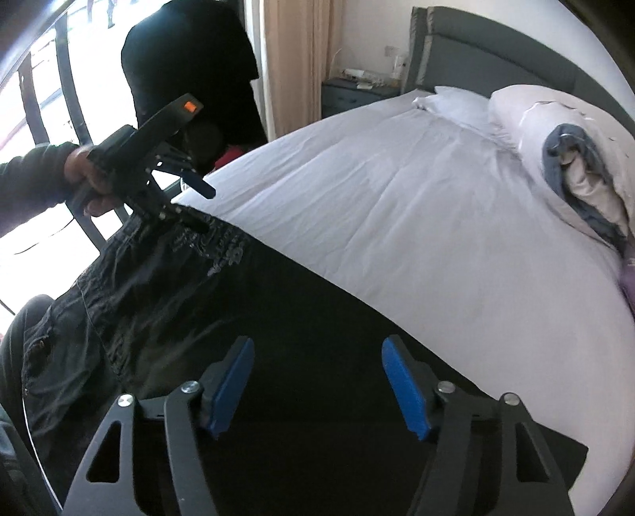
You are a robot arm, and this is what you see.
- I'd like to know the distance between the surface at [352, 362] and the surface at [435, 280].
- That's roughly 0.119 meters.
- The surface at [391, 293] — depth?
- About 0.215 meters.
- Which of the surface at [375, 192] and the surface at [131, 175] is the camera farther from?
- The surface at [375, 192] is the farther one.
- what depth is the surface at [352, 362] at
- It's about 0.174 meters away.
